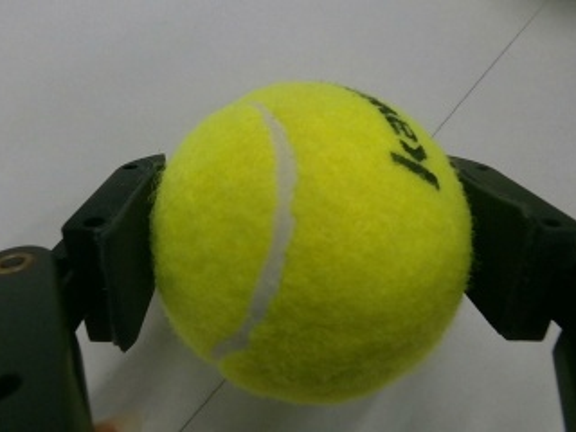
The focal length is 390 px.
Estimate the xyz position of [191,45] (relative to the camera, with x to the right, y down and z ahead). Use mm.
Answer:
(-35, -61, 139)

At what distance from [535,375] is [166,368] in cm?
10.9

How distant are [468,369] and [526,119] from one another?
10.2 centimetres

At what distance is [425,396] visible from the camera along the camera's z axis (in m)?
0.112

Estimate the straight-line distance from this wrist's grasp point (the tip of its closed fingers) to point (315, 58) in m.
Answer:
0.068

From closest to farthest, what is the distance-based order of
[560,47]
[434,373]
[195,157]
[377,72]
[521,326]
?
[195,157] < [521,326] < [434,373] < [377,72] < [560,47]

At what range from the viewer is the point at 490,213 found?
87 millimetres

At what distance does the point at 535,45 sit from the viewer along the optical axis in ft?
0.572

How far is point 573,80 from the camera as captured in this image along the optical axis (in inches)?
6.75

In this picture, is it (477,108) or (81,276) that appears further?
(477,108)

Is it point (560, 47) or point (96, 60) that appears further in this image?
point (560, 47)

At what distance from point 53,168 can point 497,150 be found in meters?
0.154

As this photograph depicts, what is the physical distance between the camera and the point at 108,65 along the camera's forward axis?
13.1 centimetres

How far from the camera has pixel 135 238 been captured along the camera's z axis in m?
0.082

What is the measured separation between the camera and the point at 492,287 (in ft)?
0.283

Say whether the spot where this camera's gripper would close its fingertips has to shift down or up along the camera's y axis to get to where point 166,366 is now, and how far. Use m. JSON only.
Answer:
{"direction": "down", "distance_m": 0.044}

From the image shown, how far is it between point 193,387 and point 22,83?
0.109 m

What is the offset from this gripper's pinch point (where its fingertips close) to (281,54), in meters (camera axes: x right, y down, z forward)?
(-0.004, -0.055, 0.037)

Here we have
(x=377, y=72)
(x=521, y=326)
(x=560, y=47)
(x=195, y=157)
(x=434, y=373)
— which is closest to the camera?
(x=195, y=157)

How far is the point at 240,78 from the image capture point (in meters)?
0.138

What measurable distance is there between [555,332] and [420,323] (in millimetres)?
100

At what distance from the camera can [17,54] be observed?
12.6 cm

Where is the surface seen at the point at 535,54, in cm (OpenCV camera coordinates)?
(10.8, -7.0, 17.3)

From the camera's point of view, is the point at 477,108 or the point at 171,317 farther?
the point at 477,108

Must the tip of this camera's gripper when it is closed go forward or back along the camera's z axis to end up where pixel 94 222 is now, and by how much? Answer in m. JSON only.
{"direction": "back", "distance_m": 0.034}

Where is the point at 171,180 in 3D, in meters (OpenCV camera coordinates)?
(-0.019, -0.006, 0.063)
